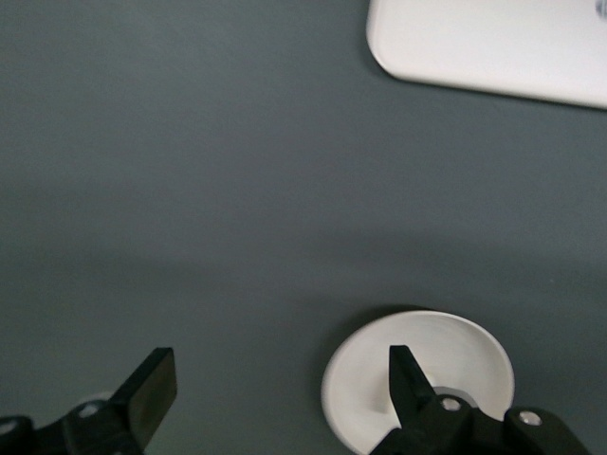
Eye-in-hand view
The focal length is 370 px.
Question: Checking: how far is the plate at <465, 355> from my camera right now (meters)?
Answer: 0.401 m

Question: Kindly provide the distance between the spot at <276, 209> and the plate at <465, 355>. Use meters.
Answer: 0.261 m

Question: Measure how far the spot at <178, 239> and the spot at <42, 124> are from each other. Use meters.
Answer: 0.169 m

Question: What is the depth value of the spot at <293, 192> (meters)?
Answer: 0.363 m

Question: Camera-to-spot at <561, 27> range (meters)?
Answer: 0.315 m

